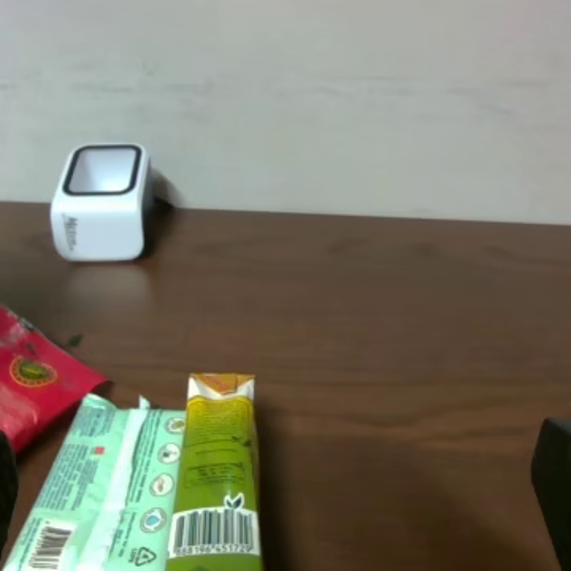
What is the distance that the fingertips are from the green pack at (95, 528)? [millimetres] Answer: 186 millimeters
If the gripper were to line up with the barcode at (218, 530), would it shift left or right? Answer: left
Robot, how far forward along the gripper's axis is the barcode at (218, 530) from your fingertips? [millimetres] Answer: 71 millimeters
